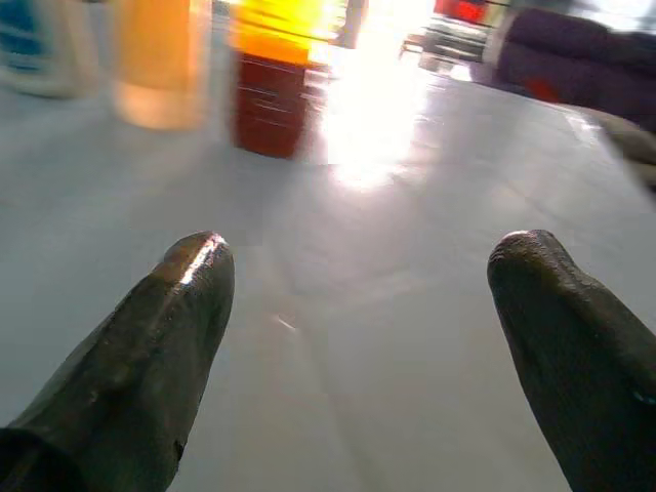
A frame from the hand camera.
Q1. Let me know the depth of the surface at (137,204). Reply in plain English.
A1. From where the picture was taken, the surface at (137,204) is about 8.7 inches away.

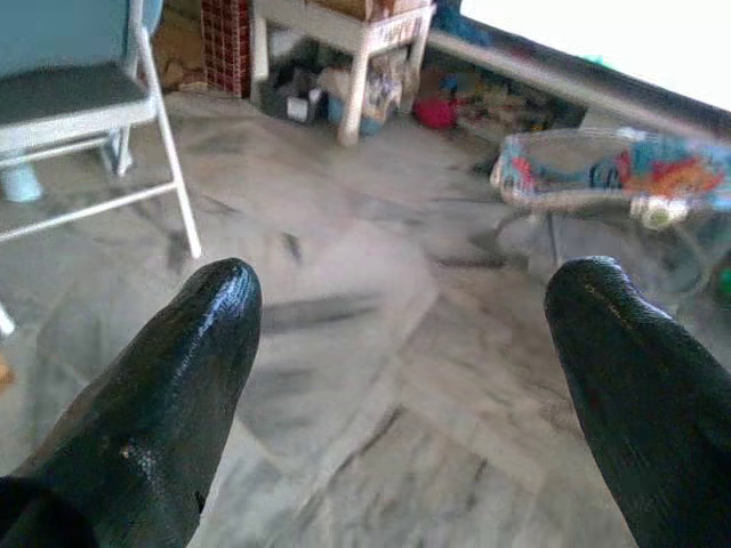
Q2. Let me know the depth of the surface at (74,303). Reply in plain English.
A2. From where the picture was taken, the surface at (74,303) is about 38.5 inches away.

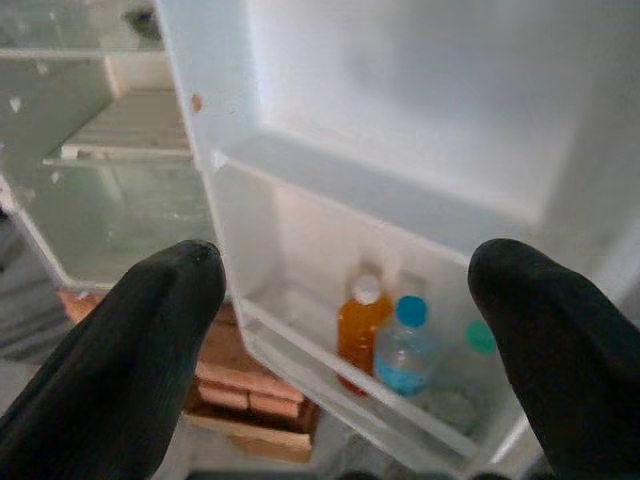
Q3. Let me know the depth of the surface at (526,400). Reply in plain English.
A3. From where the picture was taken, the surface at (526,400) is about 3.2 inches away.

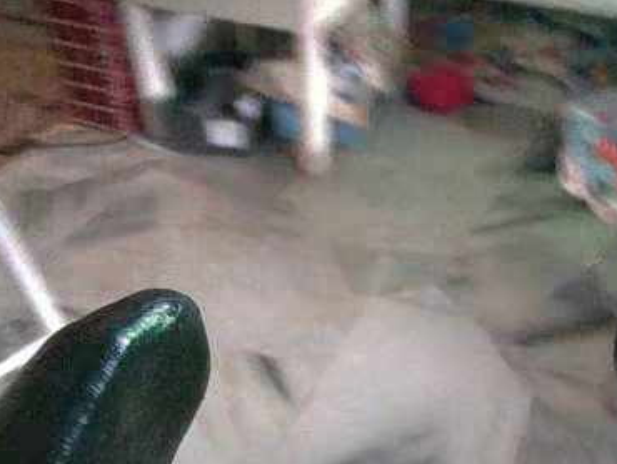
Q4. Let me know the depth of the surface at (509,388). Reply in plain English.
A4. From where the picture was taken, the surface at (509,388) is about 39.1 inches away.

